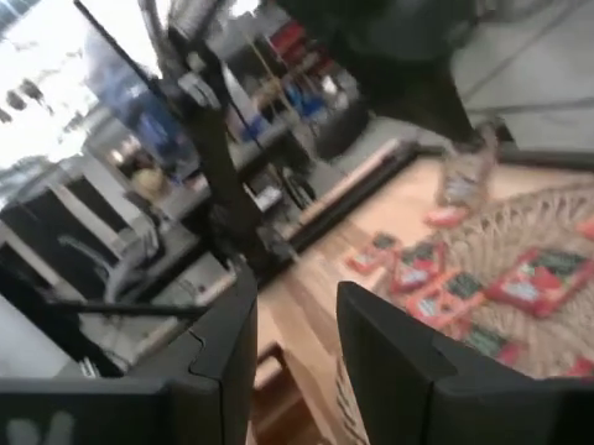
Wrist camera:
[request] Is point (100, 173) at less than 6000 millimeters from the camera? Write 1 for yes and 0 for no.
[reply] 1
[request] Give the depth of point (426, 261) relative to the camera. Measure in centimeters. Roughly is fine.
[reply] 51 centimeters
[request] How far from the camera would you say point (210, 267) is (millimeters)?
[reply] 1128 millimeters
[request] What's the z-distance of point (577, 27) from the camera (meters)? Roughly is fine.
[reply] 3.03 meters
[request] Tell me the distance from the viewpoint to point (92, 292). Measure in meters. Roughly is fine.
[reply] 3.24 meters
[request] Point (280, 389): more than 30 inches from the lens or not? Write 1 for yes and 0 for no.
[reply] 0
